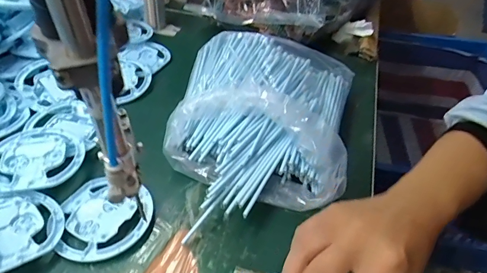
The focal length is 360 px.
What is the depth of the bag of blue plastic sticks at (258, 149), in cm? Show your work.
Endpoints: (244, 32), (244, 218)
True span ≈ 23.7 cm
Span in the image = 218 - 32 = 186 px
Distance from the camera = focal length · true span / span in the image = 360 · 23.7 / 186 = 45.9 cm
